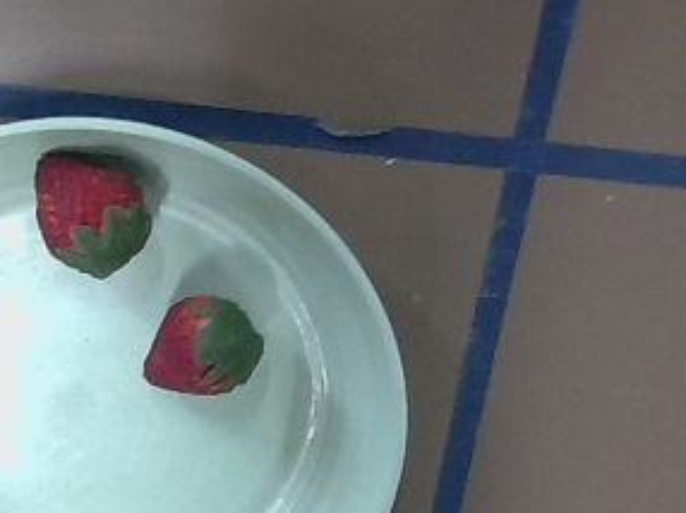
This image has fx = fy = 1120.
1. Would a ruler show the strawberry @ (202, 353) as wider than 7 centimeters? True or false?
False.
